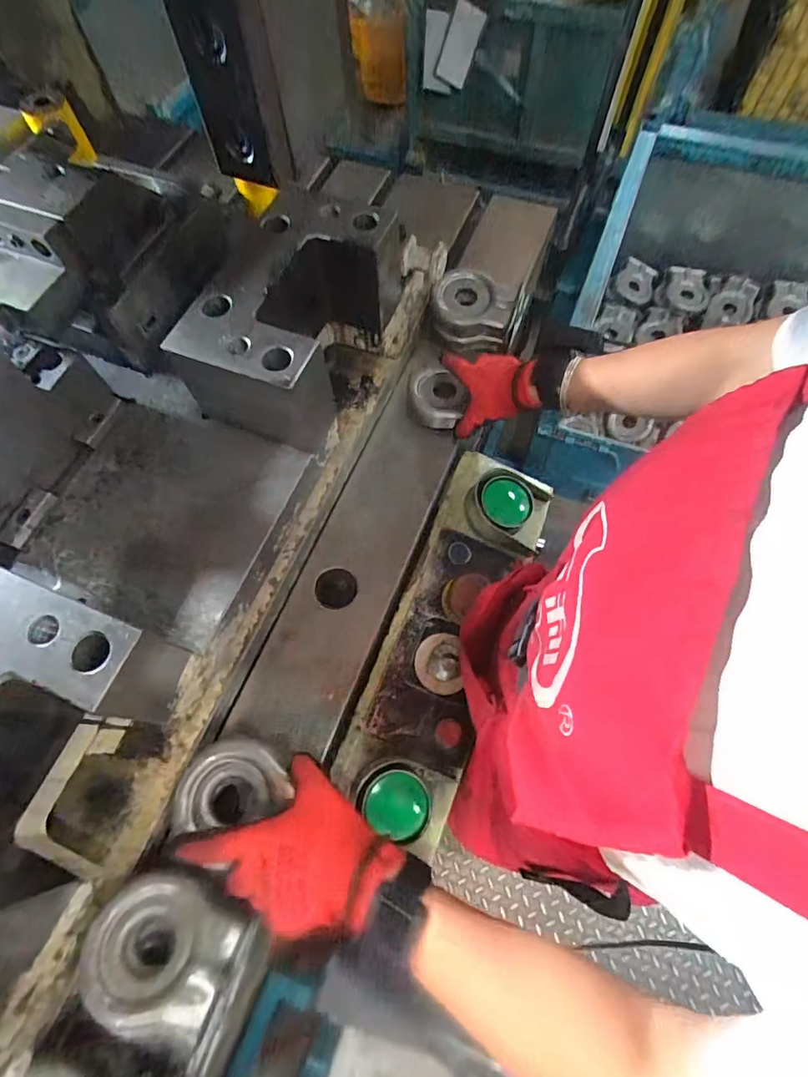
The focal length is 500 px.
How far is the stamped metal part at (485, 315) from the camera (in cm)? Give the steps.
Opposite edges: (429, 308), (527, 308)
Actual size: about 14.1 cm
Size in the image = 527 - 429 = 98 px
Depth = focal length * actual size / size in the image = 500 * 14.1 / 98 = 71.9 cm
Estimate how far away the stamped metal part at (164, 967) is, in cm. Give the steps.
Opposite edges: (201, 878), (110, 1035)
Actual size: about 15.1 cm
Size in the image = sqrt((201 - 110)^2 + (1035 - 878)^2) = 181 px
Depth = focal length * actual size / size in the image = 500 * 15.1 / 181 = 41.7 cm
